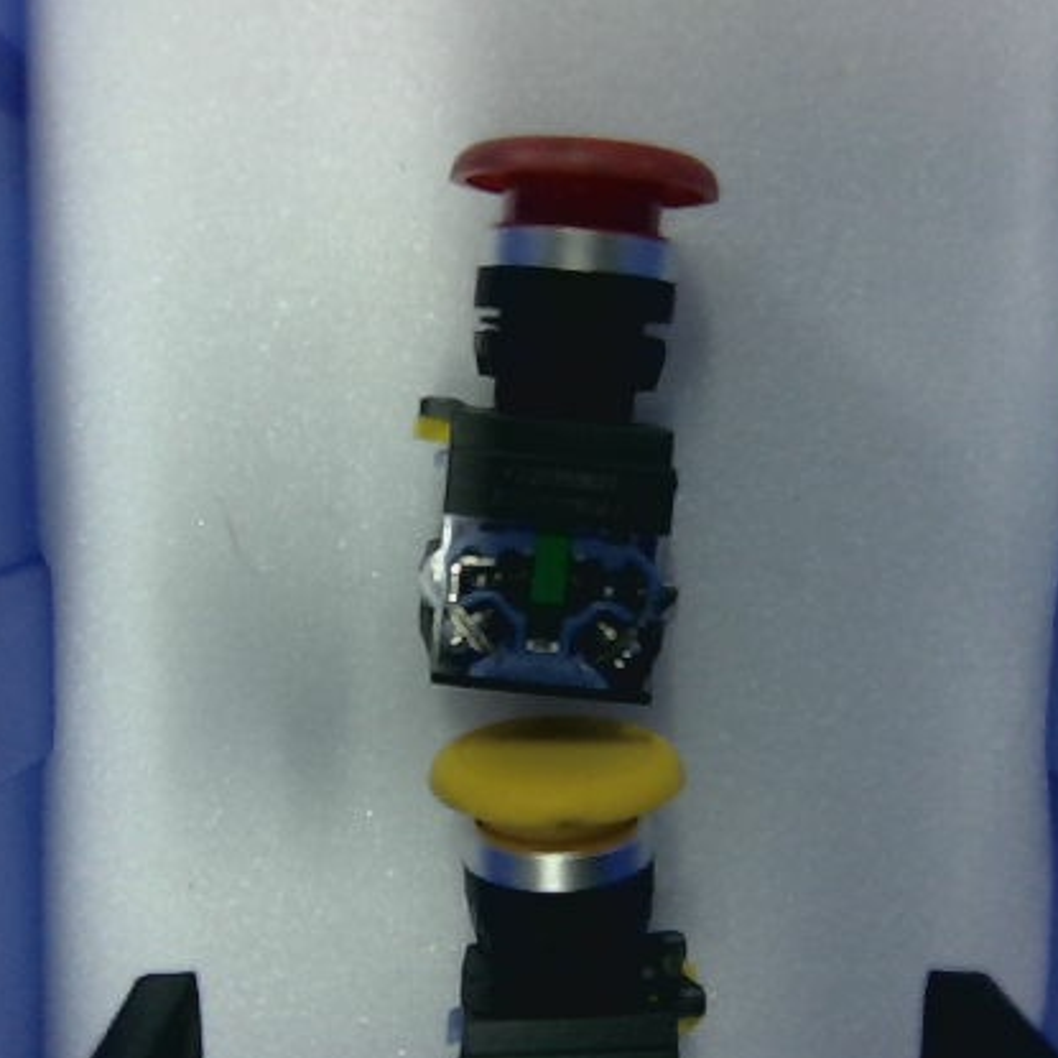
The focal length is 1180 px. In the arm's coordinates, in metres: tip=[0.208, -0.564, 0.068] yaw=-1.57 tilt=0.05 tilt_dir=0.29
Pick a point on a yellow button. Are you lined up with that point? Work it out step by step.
Yellow button: at (562, 776)
Where the gripper would land: (566, 947)
Error right in the image: about 0.000 m
Error up in the image: about 0.026 m
Image right, in the arm's axes = (cos(yaw), sin(yaw)) = (cos(-1.57), sin(-1.57)) = (0.001, -1.000)
Image up, in the arm's axes = (-sin(yaw), cos(yaw)) = (1.000, 0.001)
Move = error right * image right + error up * image up = 0.000 * (0.001, -1.000) + 0.026 * (1.000, 0.001) = (0.026, 0.000) m
Target = tip + move = (0.208, -0.564) + (0.026, 0.000) = (0.234, -0.564) m
Length of the move = sqrt(0.026^2 + 0.000^2) = 0.026 m
Lined up (within 0.02 m)? 0.026 >= 0.02, so no
